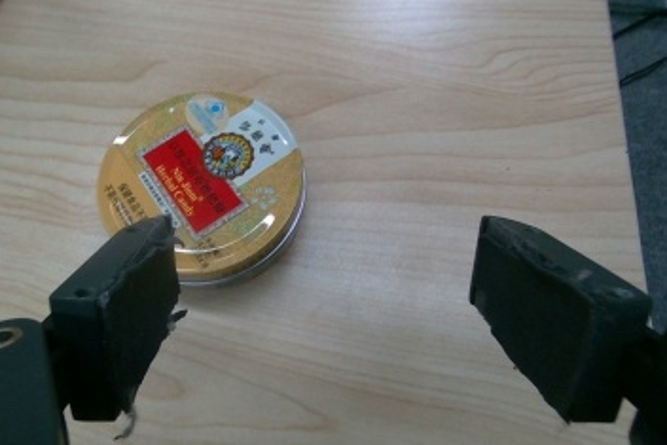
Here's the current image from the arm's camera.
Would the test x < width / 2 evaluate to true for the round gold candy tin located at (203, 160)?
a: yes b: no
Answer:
a: yes
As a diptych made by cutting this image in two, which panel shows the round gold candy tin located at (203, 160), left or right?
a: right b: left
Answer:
b: left
